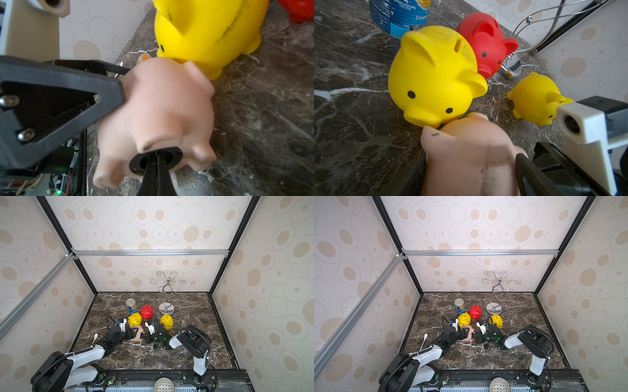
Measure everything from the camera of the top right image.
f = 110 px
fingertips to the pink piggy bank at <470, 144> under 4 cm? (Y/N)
Y
